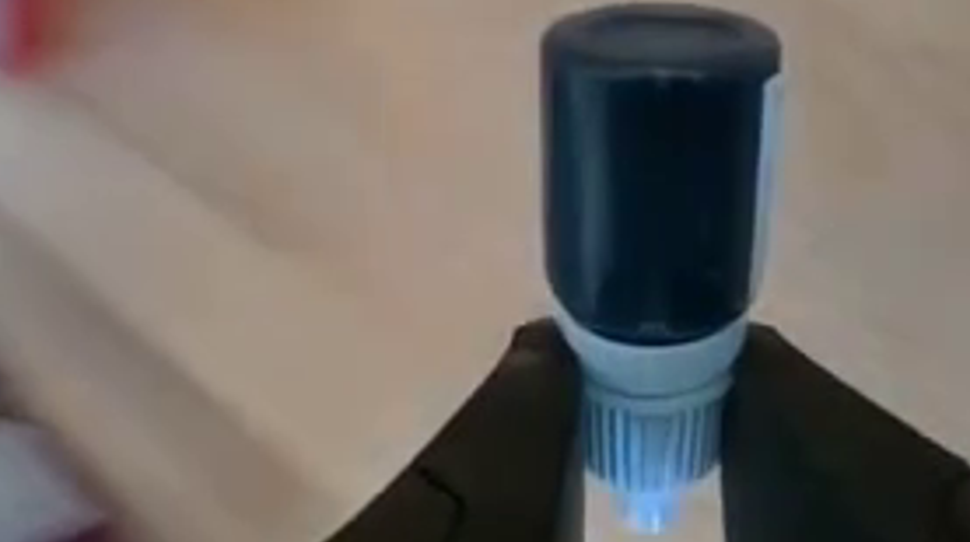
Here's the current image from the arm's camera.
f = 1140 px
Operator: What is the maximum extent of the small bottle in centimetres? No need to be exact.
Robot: 5 cm
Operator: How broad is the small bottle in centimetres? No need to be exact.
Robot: 2 cm
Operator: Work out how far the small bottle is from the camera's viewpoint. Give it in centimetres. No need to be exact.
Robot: 8 cm
